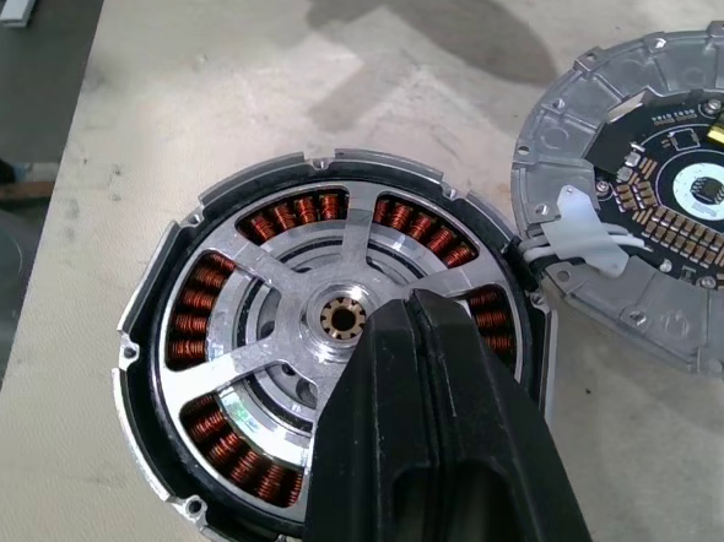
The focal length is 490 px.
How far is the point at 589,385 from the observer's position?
0.129 meters

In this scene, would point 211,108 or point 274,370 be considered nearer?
point 274,370

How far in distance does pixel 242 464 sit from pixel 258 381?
0.017 meters

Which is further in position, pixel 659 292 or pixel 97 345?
pixel 97 345

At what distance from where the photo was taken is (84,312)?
0.478 feet

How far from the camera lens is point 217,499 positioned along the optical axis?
9.6cm

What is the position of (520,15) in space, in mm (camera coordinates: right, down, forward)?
(65, -105, 197)

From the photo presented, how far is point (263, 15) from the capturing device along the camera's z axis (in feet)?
0.657

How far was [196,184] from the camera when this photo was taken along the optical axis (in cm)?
16.5

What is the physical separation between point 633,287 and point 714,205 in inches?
1.28

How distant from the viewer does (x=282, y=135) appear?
0.567 feet

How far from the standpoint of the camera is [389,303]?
0.103 meters

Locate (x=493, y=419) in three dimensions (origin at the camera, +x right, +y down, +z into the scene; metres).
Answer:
(0.017, 0.019, 0.060)

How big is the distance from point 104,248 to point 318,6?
0.424ft

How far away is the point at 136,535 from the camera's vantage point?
119 mm

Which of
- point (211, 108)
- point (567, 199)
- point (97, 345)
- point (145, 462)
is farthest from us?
point (211, 108)

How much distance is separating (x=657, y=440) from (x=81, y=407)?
15.5 cm
